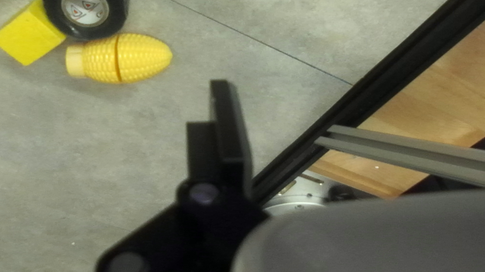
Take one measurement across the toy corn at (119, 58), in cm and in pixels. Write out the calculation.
Real span: about 7.9 cm
Endpoints: (66, 58), (172, 58)
Span in the image = 172 - 66 = 106 px
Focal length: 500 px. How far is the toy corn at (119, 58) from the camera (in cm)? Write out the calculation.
Depth = focal length * real span / span in the image = 500 * 7.9 / 106 = 37.3 cm
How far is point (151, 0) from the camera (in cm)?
37.0
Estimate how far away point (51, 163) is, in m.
0.512
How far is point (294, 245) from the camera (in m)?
0.076
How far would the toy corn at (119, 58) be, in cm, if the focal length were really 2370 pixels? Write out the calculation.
Depth = focal length * real span / span in the image = 2370 * 7.9 / 106 = 176.6 cm
